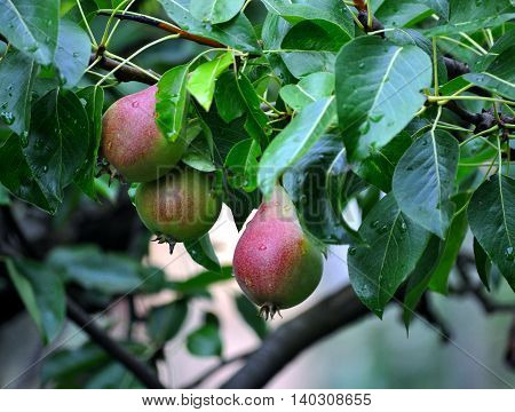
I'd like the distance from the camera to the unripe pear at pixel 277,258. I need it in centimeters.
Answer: I'd say 77.3 cm.
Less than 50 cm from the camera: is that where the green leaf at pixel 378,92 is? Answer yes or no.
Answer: no
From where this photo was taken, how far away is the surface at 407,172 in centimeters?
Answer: Depth: 72.0 cm.
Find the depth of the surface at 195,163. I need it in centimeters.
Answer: That's 76.1 cm.
